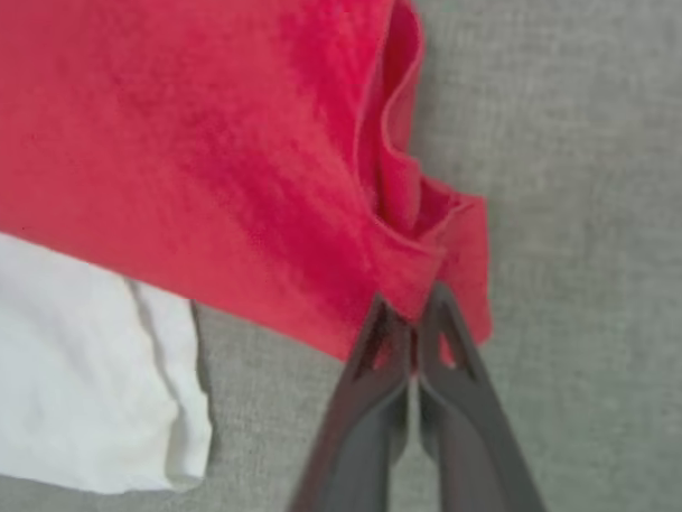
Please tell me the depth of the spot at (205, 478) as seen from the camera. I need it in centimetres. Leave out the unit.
14.7
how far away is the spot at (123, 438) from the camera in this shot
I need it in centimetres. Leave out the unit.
14.6
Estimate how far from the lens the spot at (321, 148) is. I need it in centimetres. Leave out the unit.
12.9
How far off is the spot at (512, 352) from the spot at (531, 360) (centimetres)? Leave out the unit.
0.5
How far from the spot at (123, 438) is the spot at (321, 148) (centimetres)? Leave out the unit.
9.0
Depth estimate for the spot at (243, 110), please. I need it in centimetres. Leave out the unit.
13.2
